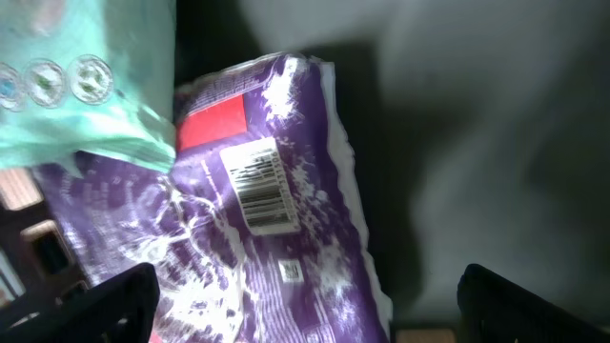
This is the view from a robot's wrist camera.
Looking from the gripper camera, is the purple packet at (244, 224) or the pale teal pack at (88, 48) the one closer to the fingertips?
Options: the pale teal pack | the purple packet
the purple packet
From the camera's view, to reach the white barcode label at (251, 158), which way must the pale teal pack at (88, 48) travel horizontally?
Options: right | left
right
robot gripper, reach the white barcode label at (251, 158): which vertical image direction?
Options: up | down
up
